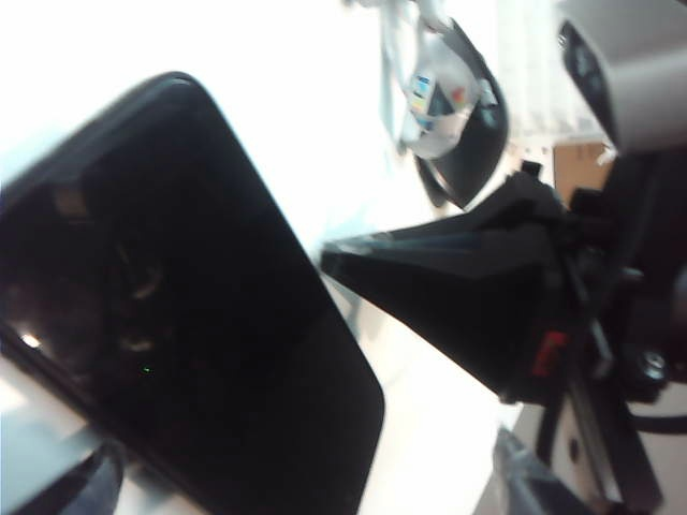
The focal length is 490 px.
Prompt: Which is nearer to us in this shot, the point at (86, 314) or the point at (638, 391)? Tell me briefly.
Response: the point at (86, 314)

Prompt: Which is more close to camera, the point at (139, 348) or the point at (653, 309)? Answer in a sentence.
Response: The point at (139, 348) sits closer.

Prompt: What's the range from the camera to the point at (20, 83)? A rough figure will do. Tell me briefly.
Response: Close to 0.10 m.

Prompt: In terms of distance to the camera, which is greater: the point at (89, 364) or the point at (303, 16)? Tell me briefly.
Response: the point at (303, 16)

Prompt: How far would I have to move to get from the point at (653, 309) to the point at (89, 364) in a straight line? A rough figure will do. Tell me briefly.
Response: Approximately 0.16 m.

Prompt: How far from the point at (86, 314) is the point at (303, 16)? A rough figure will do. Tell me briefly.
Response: About 0.14 m.

